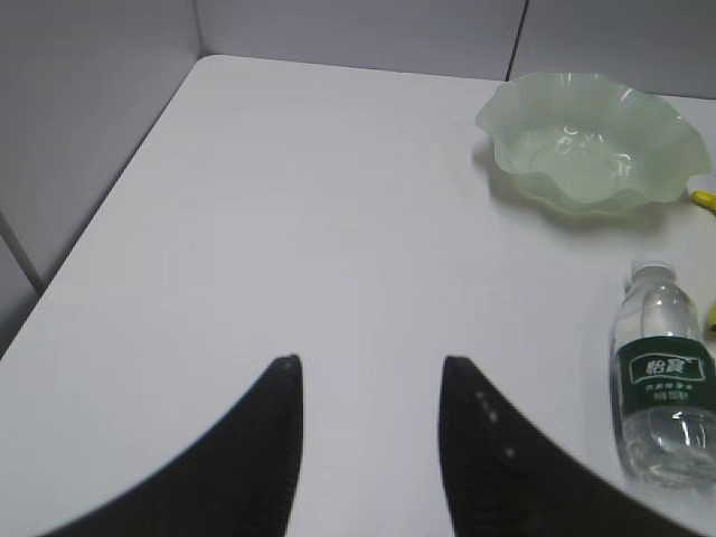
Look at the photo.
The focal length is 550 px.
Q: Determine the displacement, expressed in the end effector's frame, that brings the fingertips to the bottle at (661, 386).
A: right by 0.187 metres / down by 0.133 metres / forward by 0.194 metres
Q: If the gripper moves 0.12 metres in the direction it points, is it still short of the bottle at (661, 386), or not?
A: yes
